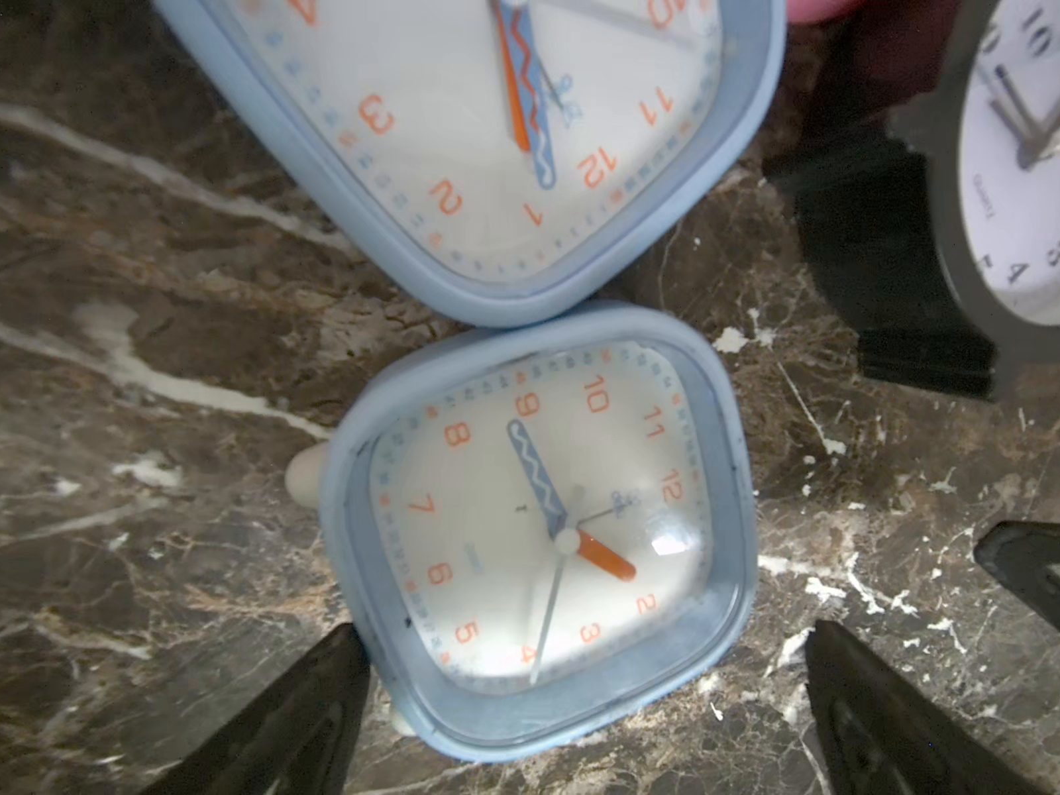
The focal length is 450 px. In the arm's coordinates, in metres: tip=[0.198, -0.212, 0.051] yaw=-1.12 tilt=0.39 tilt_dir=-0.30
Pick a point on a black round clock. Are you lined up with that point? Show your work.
Black round clock: at (999, 175)
Where the gripper would land: (573, 616)
Error right in the image: about 0.118 m
Error up in the image: about 0.099 m
Image right, in the arm's axes = (cos(yaw), sin(yaw)) = (cos(-1.12), sin(-1.12)) = (0.436, -0.900)
Image up, in the arm's axes = (-sin(yaw), cos(yaw)) = (0.900, 0.436)
Move = error right * image right + error up * image up = 0.118 * (0.436, -0.900) + 0.099 * (0.900, 0.436) = (0.141, -0.063) m
Goal = tip + move = (0.198, -0.212) + (0.141, -0.063) = (0.339, -0.275) m
Distance to move = sqrt(0.141^2 + (-0.063)^2) = 0.154 m
Lined up (within 0.02 m)? 0.154 >= 0.02, so no
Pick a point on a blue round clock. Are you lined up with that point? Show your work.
Blue round clock: at (505, 139)
Where the gripper would land: (573, 616)
Error right in the image: about -0.012 m
Error up in the image: about 0.096 m
Image right, in the arm's axes = (cos(yaw), sin(yaw)) = (cos(-1.12), sin(-1.12)) = (0.436, -0.900)
Image up, in the arm's axes = (-sin(yaw), cos(yaw)) = (0.900, 0.436)
Move = error right * image right + error up * image up = -0.012 * (0.436, -0.900) + 0.096 * (0.900, 0.436) = (0.081, 0.053) m
Goal = tip + move = (0.198, -0.212) + (0.081, 0.053) = (0.279, -0.159) m
Distance to move = sqrt(0.081^2 + 0.053^2) = 0.097 m
Lined up (within 0.02 m)? 0.097 >= 0.02, so no
